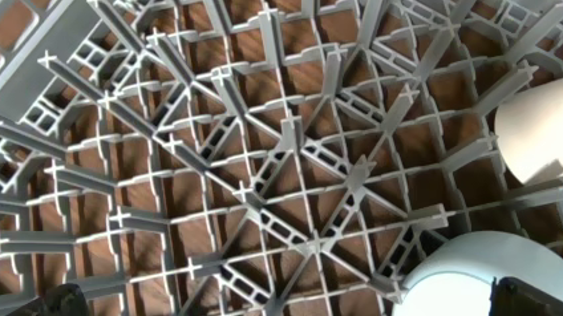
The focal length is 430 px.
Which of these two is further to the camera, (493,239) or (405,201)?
(405,201)

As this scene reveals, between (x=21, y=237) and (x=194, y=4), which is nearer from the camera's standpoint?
(x=21, y=237)

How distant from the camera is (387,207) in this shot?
330 mm

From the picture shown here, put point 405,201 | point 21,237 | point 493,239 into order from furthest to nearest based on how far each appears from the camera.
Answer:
point 405,201
point 21,237
point 493,239

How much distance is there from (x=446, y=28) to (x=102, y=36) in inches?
11.16

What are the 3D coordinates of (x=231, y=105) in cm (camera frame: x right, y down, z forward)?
(-3.7, -3.9, 32.1)

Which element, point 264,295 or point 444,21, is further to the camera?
point 444,21

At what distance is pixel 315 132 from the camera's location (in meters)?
0.349

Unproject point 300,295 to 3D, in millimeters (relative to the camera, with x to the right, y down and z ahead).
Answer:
(14, 102, 322)

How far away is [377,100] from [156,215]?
0.194 metres

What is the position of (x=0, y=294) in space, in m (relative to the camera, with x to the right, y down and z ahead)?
(-0.225, 0.109, 0.345)

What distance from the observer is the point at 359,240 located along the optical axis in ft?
1.085

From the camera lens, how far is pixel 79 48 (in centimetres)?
37.0

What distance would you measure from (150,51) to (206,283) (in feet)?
0.648

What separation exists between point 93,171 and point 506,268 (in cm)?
28.5

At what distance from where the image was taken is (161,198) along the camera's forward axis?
1.115ft

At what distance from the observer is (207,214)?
33.4 cm

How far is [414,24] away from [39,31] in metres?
0.301

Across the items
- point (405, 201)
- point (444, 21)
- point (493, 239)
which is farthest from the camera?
point (444, 21)

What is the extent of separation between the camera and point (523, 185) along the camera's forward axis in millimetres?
298

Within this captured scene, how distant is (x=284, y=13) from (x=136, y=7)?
5.17 inches

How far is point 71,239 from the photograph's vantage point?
1.091ft

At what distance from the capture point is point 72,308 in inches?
3.46
